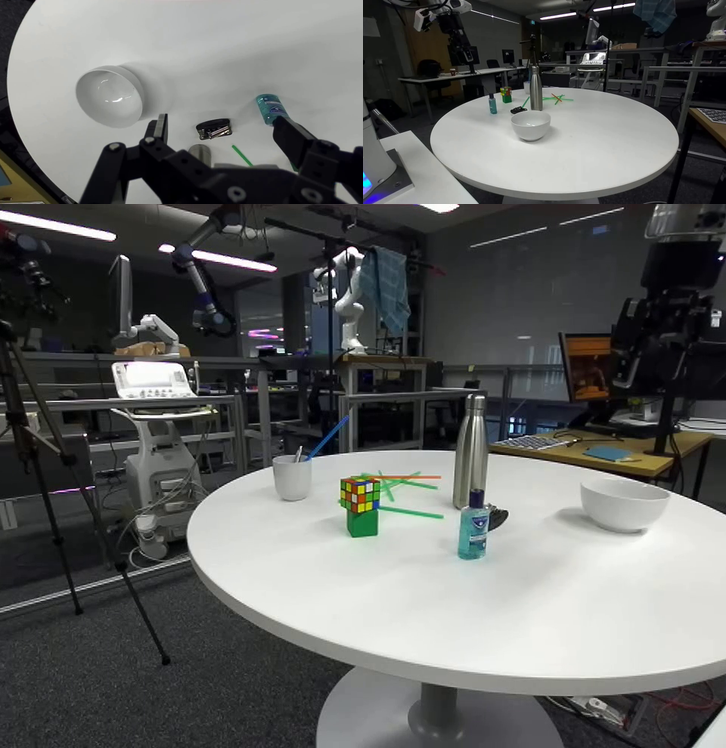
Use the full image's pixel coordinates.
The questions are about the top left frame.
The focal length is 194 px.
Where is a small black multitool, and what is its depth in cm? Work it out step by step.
Location: (214, 128)
Edges: (198, 132), (230, 125)
Size in pixels = √((230 − 198)² + (132 − 125)²) = 33 px
Real size ≈ 8.6 cm
Depth = focal length × real size ÷ size in pixels = 194 × 8.6 ÷ 33 = 50.6 cm
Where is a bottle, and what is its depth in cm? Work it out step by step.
Location: (271, 107)
Edges: (261, 113), (281, 102)
Size in pixels = √((281 − 261)² + (113 − 102)²) = 23 px
Real size ≈ 5.1 cm
Depth = focal length × real size ÷ size in pixels = 194 × 5.1 ÷ 23 = 43.0 cm
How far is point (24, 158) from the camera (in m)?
1.428
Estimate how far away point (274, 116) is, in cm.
38.4
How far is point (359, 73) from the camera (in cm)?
40.5
